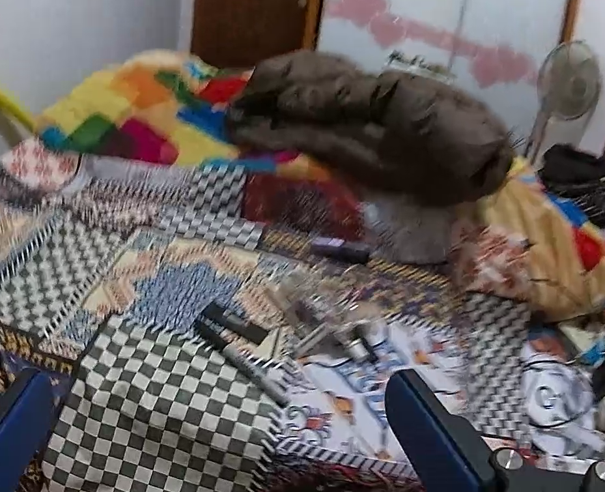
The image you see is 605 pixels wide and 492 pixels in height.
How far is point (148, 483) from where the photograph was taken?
29.9 cm

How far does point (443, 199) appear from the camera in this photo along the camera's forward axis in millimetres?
643

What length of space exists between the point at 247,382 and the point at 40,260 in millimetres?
307

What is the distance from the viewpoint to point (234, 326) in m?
0.418

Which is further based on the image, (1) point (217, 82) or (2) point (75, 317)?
(1) point (217, 82)

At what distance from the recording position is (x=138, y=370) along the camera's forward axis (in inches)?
13.50

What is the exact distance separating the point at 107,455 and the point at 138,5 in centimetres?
245.2

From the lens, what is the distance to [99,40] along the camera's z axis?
167.8cm

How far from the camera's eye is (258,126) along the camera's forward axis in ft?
2.622

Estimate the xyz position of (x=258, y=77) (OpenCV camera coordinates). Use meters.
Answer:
(-0.082, -0.359, 0.799)

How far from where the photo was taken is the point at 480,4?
6.074ft

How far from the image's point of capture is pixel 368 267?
56.5cm

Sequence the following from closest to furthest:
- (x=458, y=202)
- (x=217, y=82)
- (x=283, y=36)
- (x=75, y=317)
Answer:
(x=75, y=317) < (x=458, y=202) < (x=217, y=82) < (x=283, y=36)

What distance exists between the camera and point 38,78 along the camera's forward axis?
129.5 cm

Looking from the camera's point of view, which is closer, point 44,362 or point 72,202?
point 44,362

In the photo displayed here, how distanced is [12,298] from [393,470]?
44.4 cm

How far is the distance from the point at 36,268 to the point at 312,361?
1.159 feet

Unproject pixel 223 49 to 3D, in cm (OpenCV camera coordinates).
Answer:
(-53.3, -149.1, 272.3)

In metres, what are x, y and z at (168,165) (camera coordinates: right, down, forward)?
(-0.255, -0.159, 0.732)

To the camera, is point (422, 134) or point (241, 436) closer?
point (241, 436)

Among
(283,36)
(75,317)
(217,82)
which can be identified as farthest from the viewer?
(283,36)

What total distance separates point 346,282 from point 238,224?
0.182 meters

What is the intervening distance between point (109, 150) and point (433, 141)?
1.985ft
